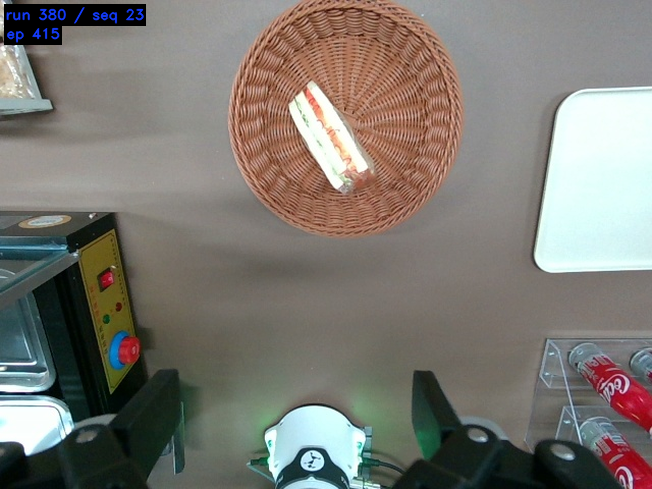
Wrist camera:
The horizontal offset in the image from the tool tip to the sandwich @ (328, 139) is 0.014 metres to the right.
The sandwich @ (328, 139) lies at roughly 0.462 metres from the camera.
